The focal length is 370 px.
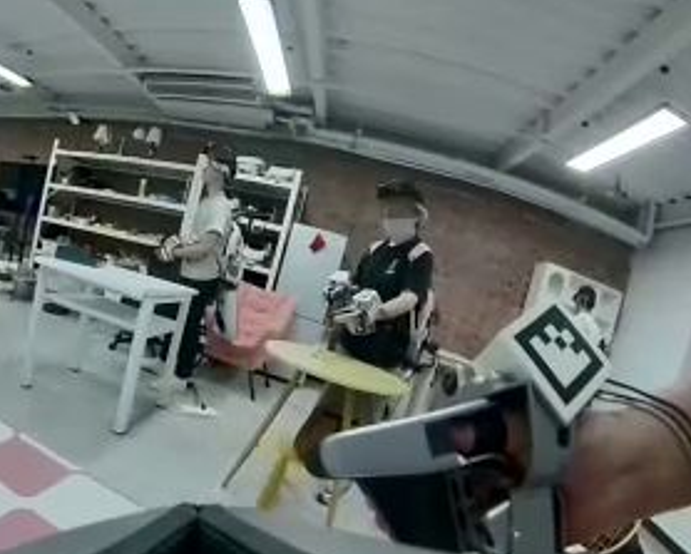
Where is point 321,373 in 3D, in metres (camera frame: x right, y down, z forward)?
(-0.071, 0.337, 1.320)

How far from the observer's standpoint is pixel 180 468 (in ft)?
5.097

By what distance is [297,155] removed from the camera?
425.2 cm

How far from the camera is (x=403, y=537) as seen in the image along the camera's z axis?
23.9 centimetres

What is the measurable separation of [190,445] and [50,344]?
5.220ft

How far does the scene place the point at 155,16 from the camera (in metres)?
2.646

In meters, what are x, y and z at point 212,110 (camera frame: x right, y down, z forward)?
(-1.325, -1.878, 3.850)

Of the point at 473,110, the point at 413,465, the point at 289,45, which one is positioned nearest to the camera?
the point at 413,465

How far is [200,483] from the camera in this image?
1519 millimetres

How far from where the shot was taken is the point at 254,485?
1702 mm

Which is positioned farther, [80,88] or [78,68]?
[80,88]

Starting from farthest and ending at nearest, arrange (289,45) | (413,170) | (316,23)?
(413,170)
(289,45)
(316,23)

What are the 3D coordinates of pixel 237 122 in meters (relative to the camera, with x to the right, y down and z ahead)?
(-1.125, -1.802, 4.126)

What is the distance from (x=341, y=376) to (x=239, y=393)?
1.778 metres

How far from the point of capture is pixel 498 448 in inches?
9.08

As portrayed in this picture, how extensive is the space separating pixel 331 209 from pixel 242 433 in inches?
108.51

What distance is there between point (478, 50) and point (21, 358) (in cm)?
394.8

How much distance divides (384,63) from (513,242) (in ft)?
7.748

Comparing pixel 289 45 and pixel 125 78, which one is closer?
pixel 289 45

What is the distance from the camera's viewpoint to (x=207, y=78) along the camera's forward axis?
11.671 ft

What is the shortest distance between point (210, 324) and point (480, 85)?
9.822ft

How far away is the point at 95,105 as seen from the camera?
3.871m

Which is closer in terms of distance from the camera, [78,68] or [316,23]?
[316,23]
